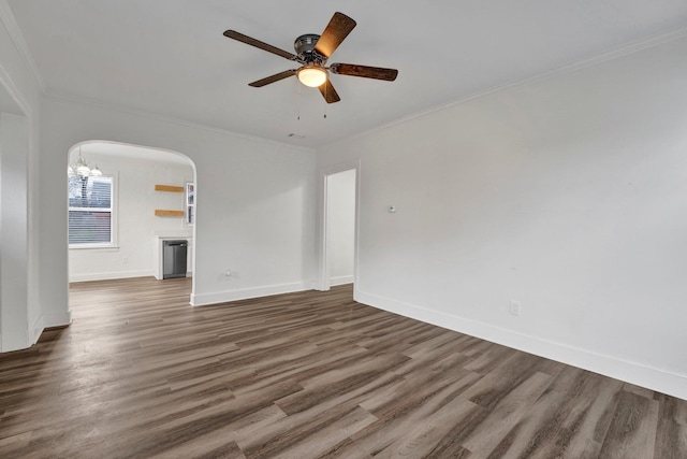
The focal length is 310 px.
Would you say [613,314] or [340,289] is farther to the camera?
[340,289]

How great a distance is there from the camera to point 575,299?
2.64 meters

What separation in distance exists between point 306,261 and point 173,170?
404cm

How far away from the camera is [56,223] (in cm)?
341

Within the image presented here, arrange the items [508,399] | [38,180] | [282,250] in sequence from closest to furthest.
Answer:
[508,399], [38,180], [282,250]

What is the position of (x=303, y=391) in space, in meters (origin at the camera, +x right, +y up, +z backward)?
(-0.29, -1.16, -2.19)

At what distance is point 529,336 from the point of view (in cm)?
290

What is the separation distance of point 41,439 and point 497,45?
390 centimetres

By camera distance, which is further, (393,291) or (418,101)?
(393,291)

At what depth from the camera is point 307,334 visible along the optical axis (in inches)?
130

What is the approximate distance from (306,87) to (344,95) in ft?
1.34

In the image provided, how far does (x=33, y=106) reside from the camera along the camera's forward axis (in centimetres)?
298

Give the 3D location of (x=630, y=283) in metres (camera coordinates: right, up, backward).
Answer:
(2.24, -0.42, -2.39)

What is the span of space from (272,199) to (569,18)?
4205 mm

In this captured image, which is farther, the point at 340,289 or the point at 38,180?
the point at 340,289

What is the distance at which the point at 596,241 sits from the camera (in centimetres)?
253

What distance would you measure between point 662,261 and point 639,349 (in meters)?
0.70

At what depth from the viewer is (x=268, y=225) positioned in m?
5.10

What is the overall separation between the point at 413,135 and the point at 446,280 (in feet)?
6.05

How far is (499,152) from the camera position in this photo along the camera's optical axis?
312 centimetres

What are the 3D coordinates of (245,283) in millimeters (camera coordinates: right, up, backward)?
(-1554, -849, -4840)

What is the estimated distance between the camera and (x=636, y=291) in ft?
7.76

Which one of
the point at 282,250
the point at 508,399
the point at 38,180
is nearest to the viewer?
the point at 508,399
